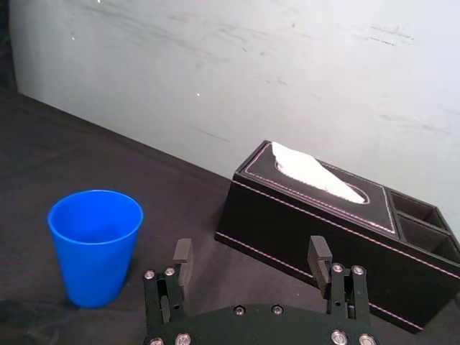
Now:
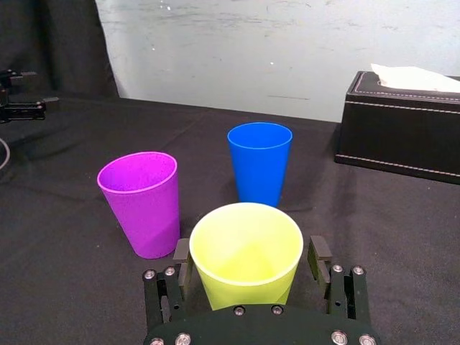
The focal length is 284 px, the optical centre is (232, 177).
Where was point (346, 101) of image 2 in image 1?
[233, 180]
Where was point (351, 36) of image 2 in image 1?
[278, 92]
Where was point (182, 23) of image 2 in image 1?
[111, 22]
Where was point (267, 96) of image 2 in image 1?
[187, 126]
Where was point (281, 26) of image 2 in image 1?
[214, 61]
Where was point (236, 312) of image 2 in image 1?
on the gripper
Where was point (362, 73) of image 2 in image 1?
[267, 144]
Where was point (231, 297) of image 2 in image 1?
out of view
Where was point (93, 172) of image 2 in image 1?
out of view
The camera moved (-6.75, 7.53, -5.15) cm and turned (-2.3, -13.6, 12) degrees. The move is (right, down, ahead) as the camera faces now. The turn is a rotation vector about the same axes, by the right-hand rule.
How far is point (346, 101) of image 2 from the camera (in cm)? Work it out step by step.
Match in image 1: (233, 180)
Lens distortion: small
Corrected for the turn = (233, 180) rotated by (2.3, 13.6, -12) degrees = (301, 161)
Disparity in y = 161 − 101 = 60 px
Pixels from centre = 161 − 177 = -16 px
Depth = (focal length × move down − pixels from centre × move ahead) / disparity = (284 × 7.53 − (-16) × (-5.15)) / 60 = (2138.52 − 82.4) / 60 = 2056.12 / 60 = 34.3 cm
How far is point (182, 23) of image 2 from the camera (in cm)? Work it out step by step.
Match in image 1: (111, 22)
Lens distortion: small
Corrected for the turn = (111, 22) rotated by (2.3, 13.6, -12) degrees = (154, 40)
Disparity in x = 154 − 182 = -28 px
Pixels from centre = 154 − 232 = -78 px
Depth = (focal length × move right − pixels from centre × move ahead) / disparity = (284 × (-6.75) − (-78) × (-5.15)) / (-28) = (-1917 − 401.7) / (-28) = -2318.7 / (-28) = 82.8 cm
